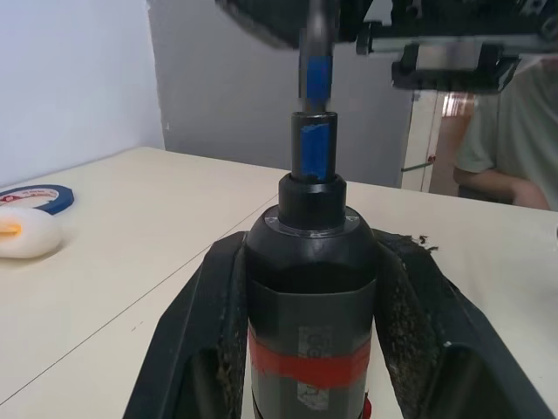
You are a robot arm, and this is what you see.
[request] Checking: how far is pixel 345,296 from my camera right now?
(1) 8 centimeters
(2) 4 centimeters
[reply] 1
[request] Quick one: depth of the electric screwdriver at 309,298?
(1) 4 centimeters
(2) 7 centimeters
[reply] 2
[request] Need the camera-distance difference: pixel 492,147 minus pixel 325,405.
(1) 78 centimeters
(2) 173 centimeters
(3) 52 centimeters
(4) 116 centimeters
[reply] 1
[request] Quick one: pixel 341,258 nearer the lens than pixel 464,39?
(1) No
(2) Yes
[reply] 2
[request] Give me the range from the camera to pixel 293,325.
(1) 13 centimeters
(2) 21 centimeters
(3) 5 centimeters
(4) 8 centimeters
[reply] 4
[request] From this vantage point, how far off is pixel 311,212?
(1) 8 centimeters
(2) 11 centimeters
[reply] 1
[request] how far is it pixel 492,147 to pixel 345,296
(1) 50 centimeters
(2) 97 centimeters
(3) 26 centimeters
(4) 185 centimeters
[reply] 2
